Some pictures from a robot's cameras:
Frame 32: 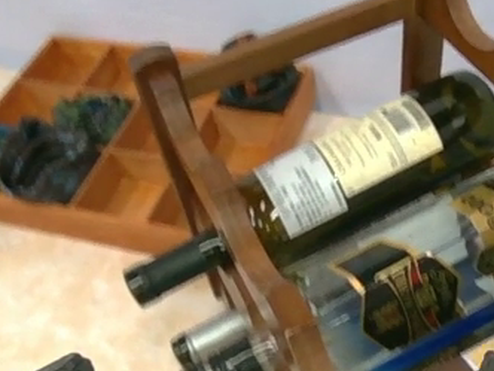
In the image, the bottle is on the right.
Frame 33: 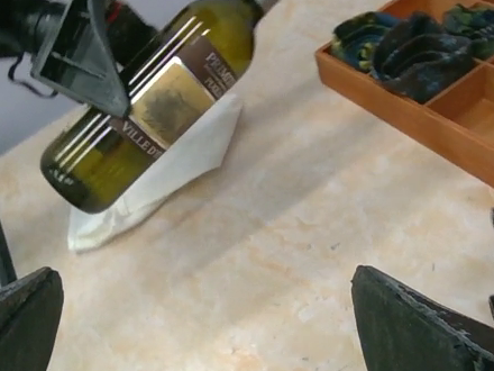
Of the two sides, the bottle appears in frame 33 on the left.
